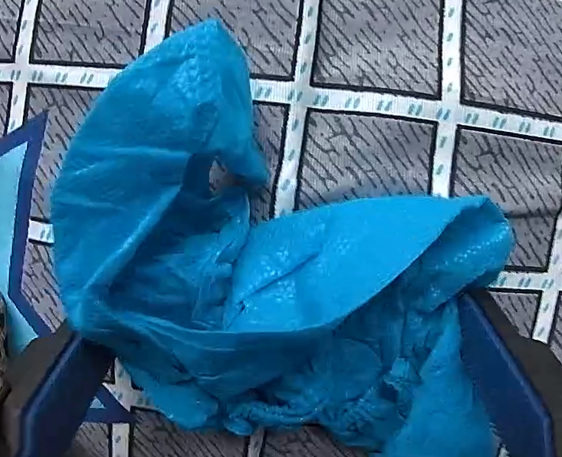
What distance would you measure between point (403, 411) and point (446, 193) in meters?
0.054

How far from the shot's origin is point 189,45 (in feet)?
0.280

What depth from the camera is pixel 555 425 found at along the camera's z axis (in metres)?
0.066

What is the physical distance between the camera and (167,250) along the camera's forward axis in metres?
0.094

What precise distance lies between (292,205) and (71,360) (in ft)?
0.201

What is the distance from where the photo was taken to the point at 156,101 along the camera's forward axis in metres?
0.084

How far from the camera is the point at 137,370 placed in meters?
0.104

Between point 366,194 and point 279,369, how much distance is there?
0.151ft

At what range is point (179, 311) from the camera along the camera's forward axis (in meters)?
0.095

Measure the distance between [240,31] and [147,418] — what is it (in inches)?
4.14

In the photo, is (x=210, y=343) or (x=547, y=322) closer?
(x=210, y=343)

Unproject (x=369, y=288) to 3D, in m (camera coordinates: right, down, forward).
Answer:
(0.017, 0.012, 0.091)

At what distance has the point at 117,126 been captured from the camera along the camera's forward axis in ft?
0.276

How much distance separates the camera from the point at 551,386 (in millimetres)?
74

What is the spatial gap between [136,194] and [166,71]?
24 millimetres

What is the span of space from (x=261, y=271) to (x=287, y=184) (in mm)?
24

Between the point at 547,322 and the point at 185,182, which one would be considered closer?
the point at 185,182

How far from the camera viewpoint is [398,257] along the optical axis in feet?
0.302

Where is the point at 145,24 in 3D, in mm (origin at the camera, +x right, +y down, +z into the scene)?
(-35, -51, 107)

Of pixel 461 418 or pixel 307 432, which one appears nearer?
pixel 461 418

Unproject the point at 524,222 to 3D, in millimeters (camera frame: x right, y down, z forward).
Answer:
(64, 0, 113)
